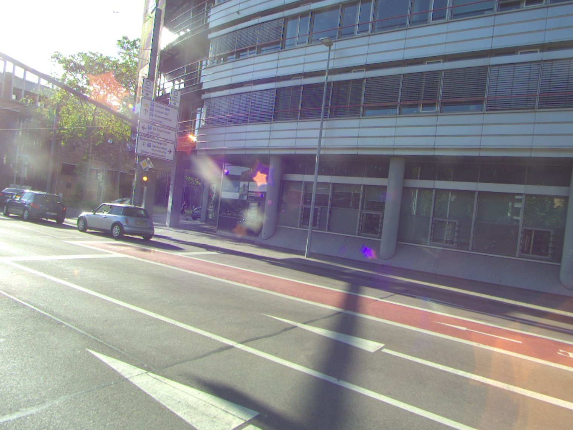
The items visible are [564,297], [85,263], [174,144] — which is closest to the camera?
[85,263]

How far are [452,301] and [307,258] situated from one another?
6.55 m

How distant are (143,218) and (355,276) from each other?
9304mm

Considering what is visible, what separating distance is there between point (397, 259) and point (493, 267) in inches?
131

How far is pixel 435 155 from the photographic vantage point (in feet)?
44.2

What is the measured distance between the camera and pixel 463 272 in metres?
13.0

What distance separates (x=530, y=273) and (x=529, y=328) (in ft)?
17.6

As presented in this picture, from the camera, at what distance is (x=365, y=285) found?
1087 cm

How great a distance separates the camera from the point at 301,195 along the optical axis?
17685 millimetres

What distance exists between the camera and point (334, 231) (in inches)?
663

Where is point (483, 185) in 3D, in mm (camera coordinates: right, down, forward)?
(7188, -1017, 13417)

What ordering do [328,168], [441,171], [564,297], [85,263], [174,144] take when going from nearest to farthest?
[85,263] < [564,297] < [441,171] < [328,168] < [174,144]

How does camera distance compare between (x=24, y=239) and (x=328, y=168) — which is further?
(x=328, y=168)

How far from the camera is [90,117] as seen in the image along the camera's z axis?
43.7m

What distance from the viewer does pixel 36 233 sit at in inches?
550

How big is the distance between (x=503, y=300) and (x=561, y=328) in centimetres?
237

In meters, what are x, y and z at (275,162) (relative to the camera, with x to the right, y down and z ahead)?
(-0.51, -2.42, 17.95)

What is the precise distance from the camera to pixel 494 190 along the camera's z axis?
13217mm

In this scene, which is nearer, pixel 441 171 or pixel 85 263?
pixel 85 263

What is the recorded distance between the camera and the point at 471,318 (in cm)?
796

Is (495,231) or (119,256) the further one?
(495,231)

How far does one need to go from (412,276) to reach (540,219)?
4774 mm

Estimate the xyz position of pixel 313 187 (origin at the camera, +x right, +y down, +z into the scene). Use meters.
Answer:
(1.14, -1.11, 15.53)
